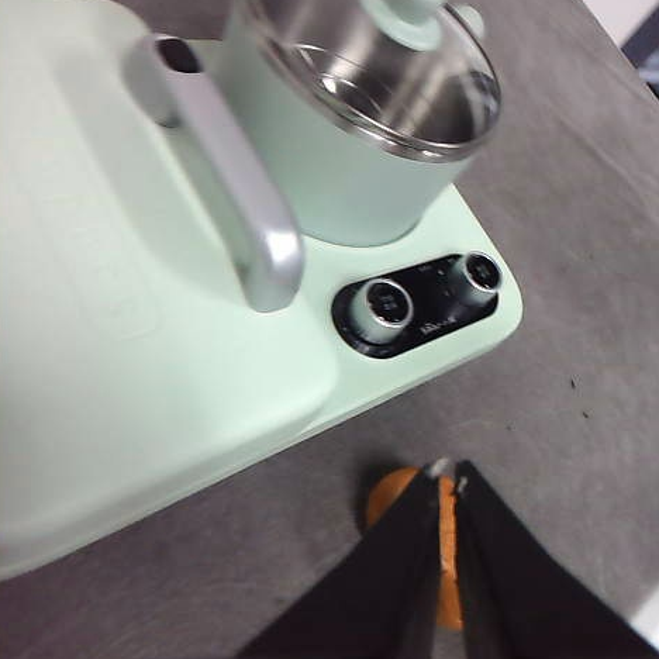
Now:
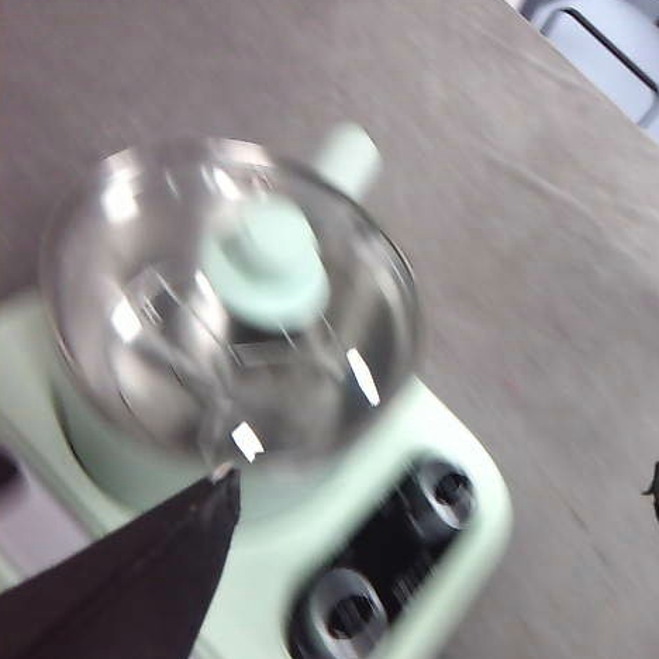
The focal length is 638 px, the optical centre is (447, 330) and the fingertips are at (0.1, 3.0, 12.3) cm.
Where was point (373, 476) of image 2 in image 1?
[419, 254]
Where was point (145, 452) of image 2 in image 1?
[295, 82]
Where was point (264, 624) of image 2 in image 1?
[318, 298]
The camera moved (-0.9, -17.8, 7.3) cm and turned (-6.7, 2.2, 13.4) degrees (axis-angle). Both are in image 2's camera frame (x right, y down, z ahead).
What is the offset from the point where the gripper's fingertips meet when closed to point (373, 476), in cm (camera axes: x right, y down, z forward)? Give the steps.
Same point in image 1: (419, 254)
Lens distortion: small
Corrected for the turn = (419, 254) rotated by (6.7, -2.2, -13.4) degrees = (368, 189)
Parallax in y = 189 − 476 = -287 px
Pixels from centre = 189 − 330 = -141 px
Depth = (focal length × move down − pixels from centre × move ahead) / parallax = (638 × (-17.8) − (-141) × 7.3) / (-287) = (-11356.4 − (-1029.3)) / (-287) = -10327.1 / (-287) = 36.0 cm
Right of the camera = (x − centre x) × depth / focal length = (373 − 447) × 36.0 / 638 = -4.2 cm
Down from the camera = (y − centre y) × depth / focal length = (476 − 330) × 36.0 / 638 = 8.2 cm
Offset = (right, down, depth) − fingertips = (-4.2, 8.2, 36.0) − (0.1, 3.0, 12.3) = (-4.3, 5.2, 23.7) cm
If I closed now, would that point be between the fingertips? no
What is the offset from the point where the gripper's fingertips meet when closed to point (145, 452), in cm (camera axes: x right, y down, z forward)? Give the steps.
Same point in image 1: (295, 82)
Lens distortion: small
Corrected for the turn = (295, 82) rotated by (6.7, -2.2, -13.4) degrees = (194, 37)
Parallax in y = 37 − 452 = -415 px
Pixels from centre = 37 − 330 = -293 px
Depth = (focal length × move down − pixels from centre × move ahead) / parallax = (638 × (-17.8) − (-293) × 7.3) / (-415) = (-11356.4 − (-2138.9)) / (-415) = -9217.5 / (-415) = 22.2 cm
Right of the camera ≈ -10.4 cm
Down from the camera ≈ 4.3 cm
Offset = (right, down, depth) − fingertips = (-10.4, 4.3, 22.2) − (0.1, 3.0, 12.3) = (-10.5, 1.3, 9.9) cm
If I closed now, would that point be between the fingertips? no
